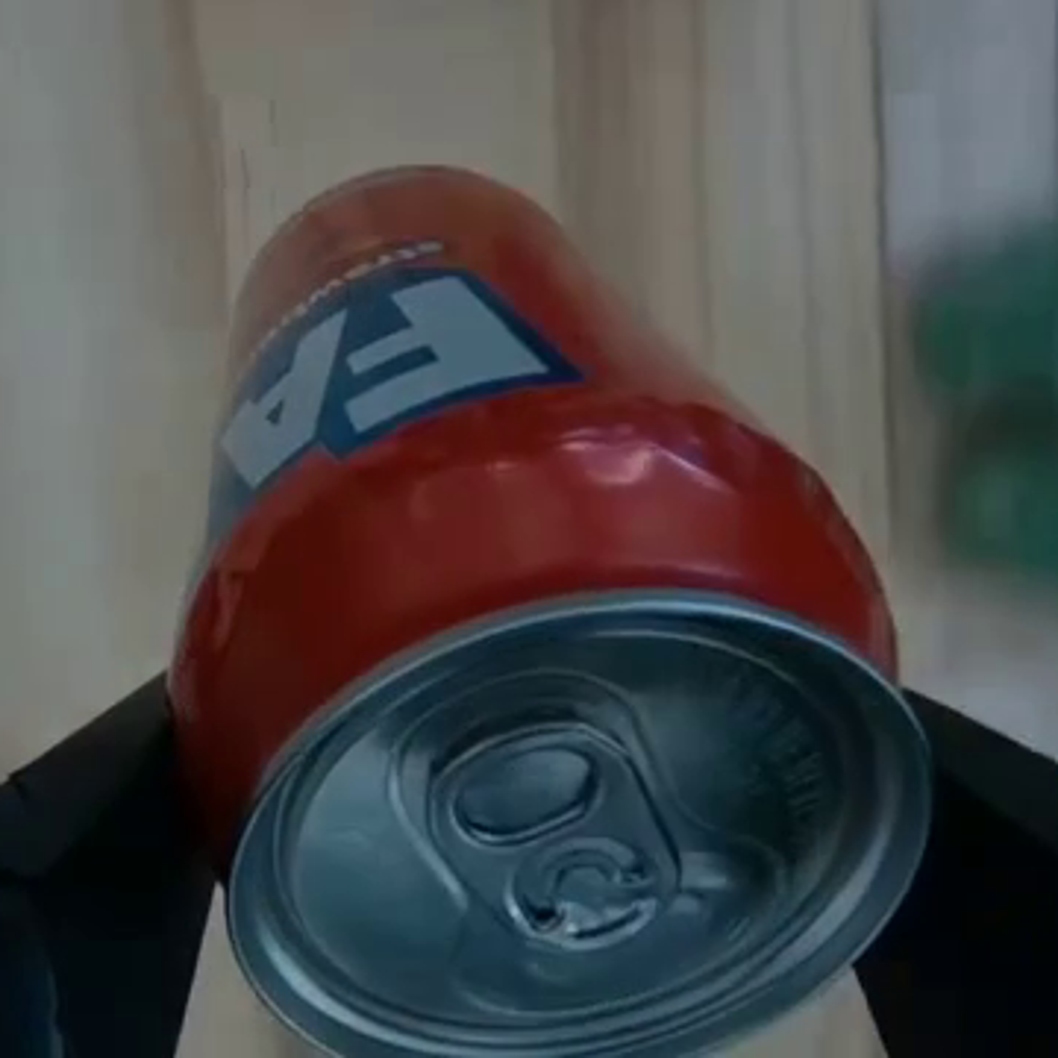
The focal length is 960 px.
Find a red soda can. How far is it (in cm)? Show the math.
Position in the image: (556, 768)
Opposite edges: (186, 611), (886, 611)
Size in the image = 886 - 186 = 700 px
Physical size ≈ 5.5 cm
Distance = focal length × physical size / size in the image = 960 × 5.5 / 700 = 7.5 cm
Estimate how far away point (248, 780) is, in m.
0.071
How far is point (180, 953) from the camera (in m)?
0.083
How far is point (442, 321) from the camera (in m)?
0.088
